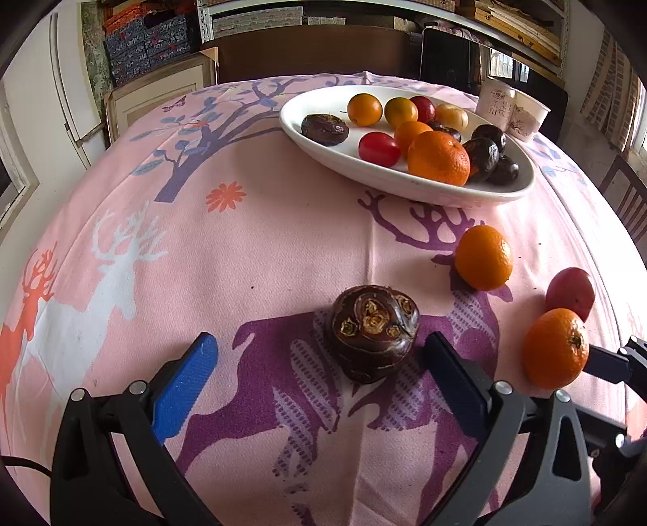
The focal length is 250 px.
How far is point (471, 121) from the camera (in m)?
0.235
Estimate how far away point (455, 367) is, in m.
0.079
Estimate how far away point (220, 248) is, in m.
0.144
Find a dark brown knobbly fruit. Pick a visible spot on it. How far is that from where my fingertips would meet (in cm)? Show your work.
Where the fingertips would meet: at (319, 331), depth ≈ 13.1 cm
Dark brown knobbly fruit: at (374, 338), depth ≈ 9.2 cm
Ahead = object depth − fingertip depth = 9.2 − 13.1 = -3.9 cm
Right of the fingertips ≈ 2.1 cm
Down from the fingertips ≈ -0.7 cm
Straight-line distance = √(ahead² + right² + down²) = √((-3.9)² + 2.1² + (-0.7)²) = 4.5 cm
